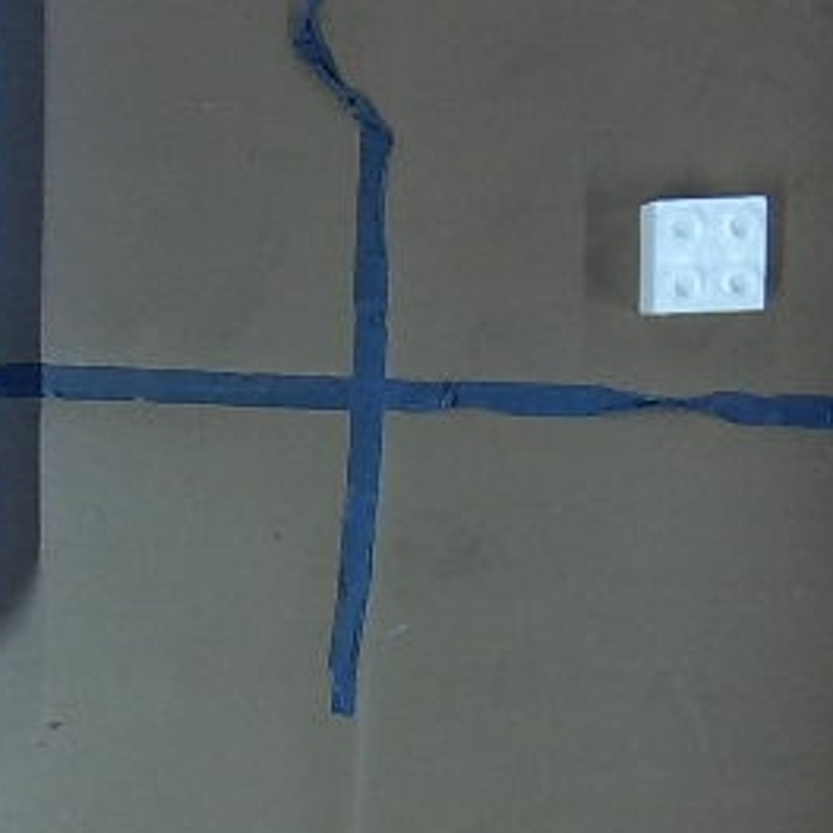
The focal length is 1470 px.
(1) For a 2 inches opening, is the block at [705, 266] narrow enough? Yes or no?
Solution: yes
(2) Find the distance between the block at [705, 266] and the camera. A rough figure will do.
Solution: 16 inches
